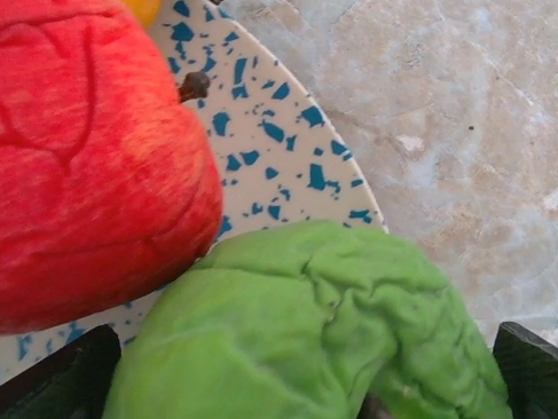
Where along the depth axis is point (480, 199), counting from the camera? I need it in centimeters.
The depth is 14.0 cm.
Please report the distance between the lens and point (157, 93). I need it in centimeters.
6.9 cm, roughly.
Depth estimate for point (384, 315), please. I need it in centimeters.
Point (384, 315) sits about 6.6 cm away.
Work out which of point (217, 119) and point (397, 30) is closer to the camera.
Looks like point (217, 119).
In this picture, how far from the camera is point (328, 66)? I need it in centimeters.
Maybe 13.9 cm.
